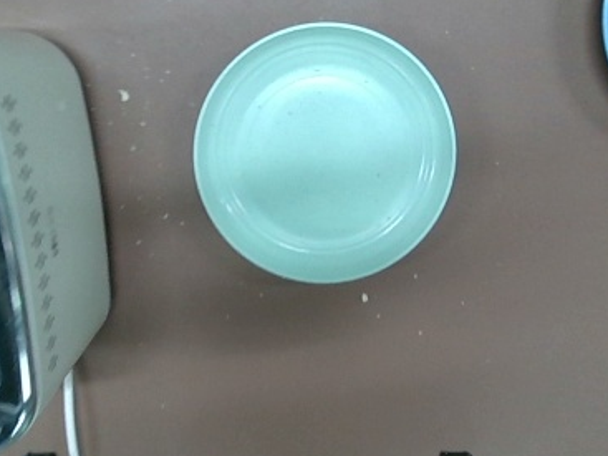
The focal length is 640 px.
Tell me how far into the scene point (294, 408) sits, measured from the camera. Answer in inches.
about 22.4 in

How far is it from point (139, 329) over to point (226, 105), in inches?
about 8.1 in

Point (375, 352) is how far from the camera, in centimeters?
about 55.8 cm

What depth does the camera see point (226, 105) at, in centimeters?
about 48.7 cm

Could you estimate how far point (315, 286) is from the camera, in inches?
about 21.3 in

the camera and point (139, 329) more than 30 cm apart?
yep

